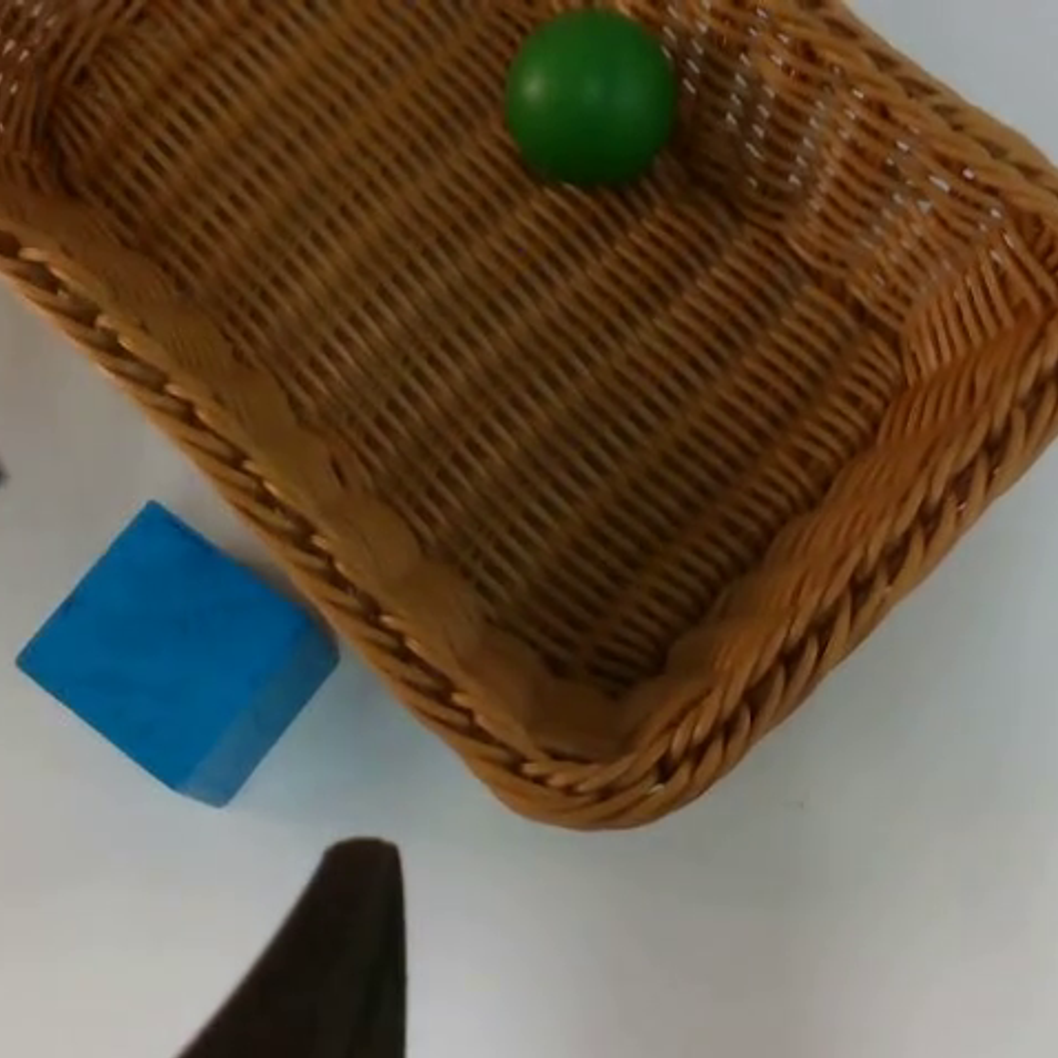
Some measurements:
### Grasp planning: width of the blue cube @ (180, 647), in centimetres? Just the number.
6.2

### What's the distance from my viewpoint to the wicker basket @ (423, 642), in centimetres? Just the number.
28.9

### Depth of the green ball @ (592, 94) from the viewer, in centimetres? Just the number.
34.1

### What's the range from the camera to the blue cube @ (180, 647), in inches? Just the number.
12.0

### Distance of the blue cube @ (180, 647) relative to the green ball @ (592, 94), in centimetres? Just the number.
17.1

